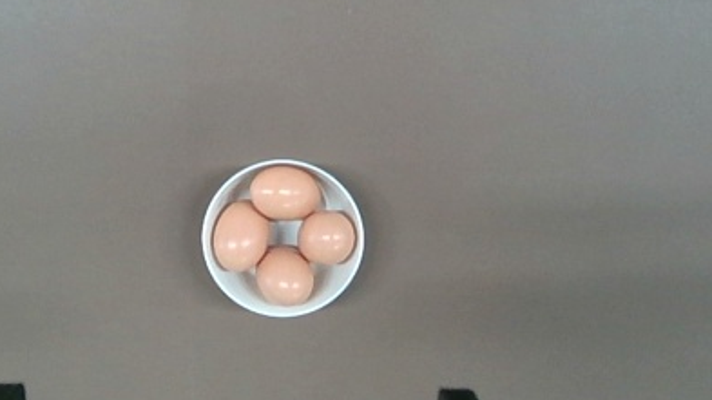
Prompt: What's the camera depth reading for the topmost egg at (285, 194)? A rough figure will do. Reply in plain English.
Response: Around 51 cm.

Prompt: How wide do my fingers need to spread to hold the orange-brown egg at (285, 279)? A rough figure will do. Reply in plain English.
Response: Approximately 4 cm.

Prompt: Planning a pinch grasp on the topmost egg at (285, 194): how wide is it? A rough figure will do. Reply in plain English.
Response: Somewhere near 5 cm.

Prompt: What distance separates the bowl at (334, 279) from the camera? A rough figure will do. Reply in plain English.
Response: It's about 53 cm away.

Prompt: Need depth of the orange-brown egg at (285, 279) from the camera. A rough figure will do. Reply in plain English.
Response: Depth: 51 cm.

